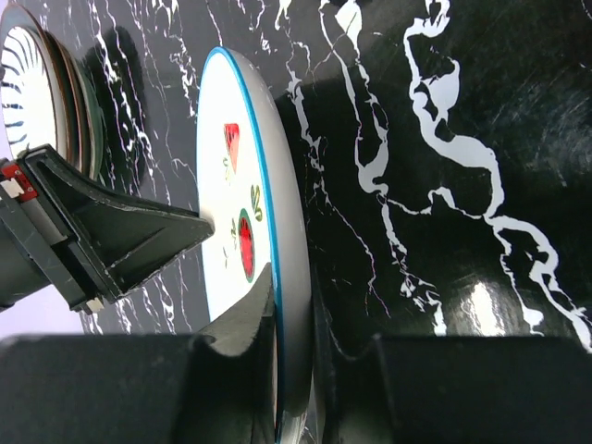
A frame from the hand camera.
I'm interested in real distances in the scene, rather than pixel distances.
Distance of pixel (302,389) relative to pixel (258,293)?
Answer:
31 millimetres
Check which of pixel (457,208) and pixel (258,293) is farther from the camera.
Answer:
pixel (457,208)
From the camera, how far is pixel (270,194)?
Answer:
111 millimetres
Which is more close to camera, pixel (302,389) or pixel (475,147)?
Answer:
pixel (302,389)
